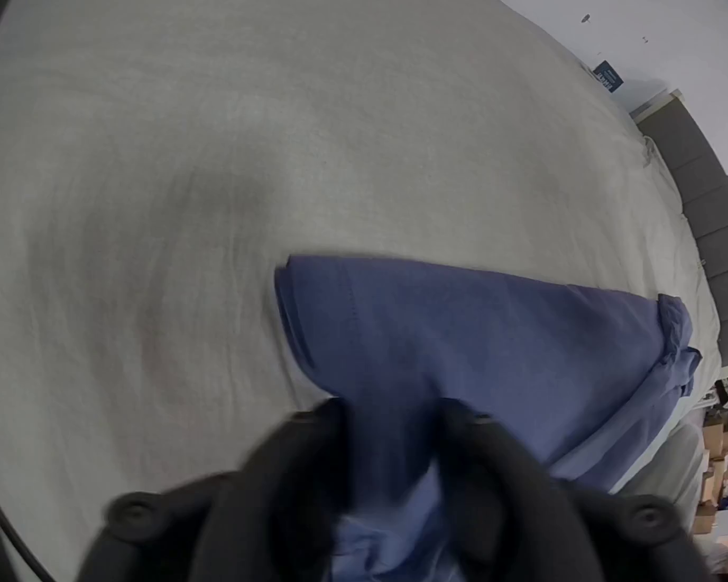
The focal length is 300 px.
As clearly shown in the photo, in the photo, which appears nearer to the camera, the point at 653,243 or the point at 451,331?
the point at 451,331

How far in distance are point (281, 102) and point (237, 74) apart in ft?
0.117

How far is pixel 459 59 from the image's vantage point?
0.236 m

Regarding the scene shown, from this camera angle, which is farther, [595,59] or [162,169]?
[595,59]

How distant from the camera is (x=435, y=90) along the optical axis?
0.198m

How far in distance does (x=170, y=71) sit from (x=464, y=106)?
220 millimetres

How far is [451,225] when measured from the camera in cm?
16.5

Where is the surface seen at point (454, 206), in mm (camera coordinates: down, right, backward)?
(-51, 54, -170)

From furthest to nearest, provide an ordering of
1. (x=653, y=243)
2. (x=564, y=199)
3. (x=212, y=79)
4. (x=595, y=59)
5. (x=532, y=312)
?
(x=595, y=59) > (x=653, y=243) > (x=564, y=199) > (x=532, y=312) > (x=212, y=79)

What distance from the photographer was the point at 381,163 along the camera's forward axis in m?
0.156

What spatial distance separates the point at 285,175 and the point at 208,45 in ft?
0.381

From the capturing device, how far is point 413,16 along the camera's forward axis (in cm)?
23.4

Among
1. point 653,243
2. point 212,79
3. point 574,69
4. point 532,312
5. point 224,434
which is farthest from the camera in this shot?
point 574,69

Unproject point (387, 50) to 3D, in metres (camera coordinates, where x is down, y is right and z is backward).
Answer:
(-0.195, 0.013, -0.191)

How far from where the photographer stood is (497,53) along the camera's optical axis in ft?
0.972

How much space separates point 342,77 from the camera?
16.3 centimetres

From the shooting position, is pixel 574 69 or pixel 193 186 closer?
pixel 193 186

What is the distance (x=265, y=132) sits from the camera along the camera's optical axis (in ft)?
0.435

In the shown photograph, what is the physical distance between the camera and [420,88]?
0.191 metres

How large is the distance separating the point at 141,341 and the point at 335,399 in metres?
0.078

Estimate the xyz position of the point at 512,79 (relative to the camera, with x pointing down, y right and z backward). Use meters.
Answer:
(-0.265, 0.180, -0.279)

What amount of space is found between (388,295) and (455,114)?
167 mm

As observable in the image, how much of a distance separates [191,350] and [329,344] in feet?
0.178
